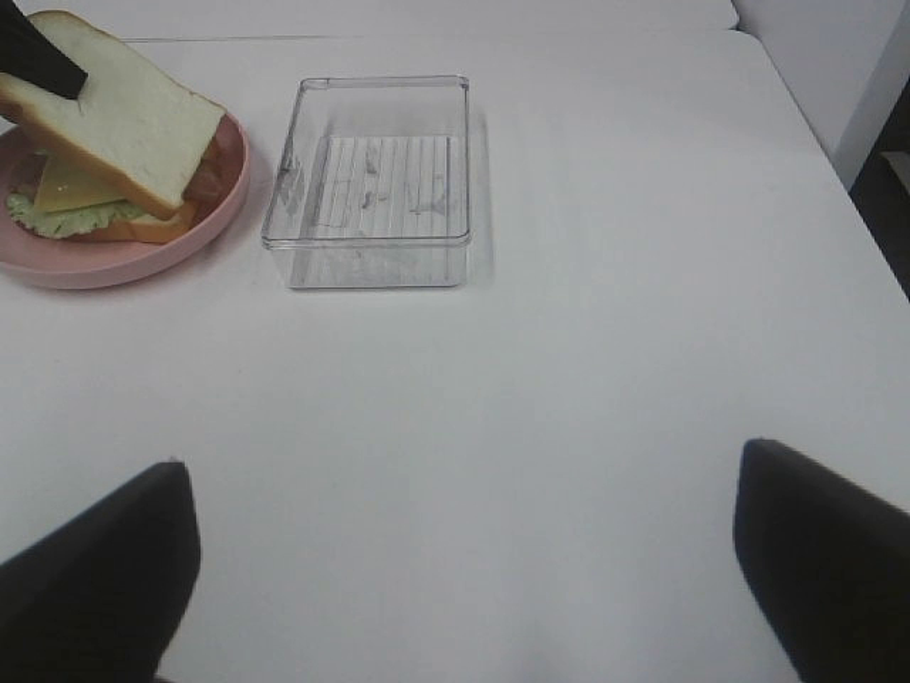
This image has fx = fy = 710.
does the gripper need to shift right to line up with the sandwich
True or false?
Answer: false
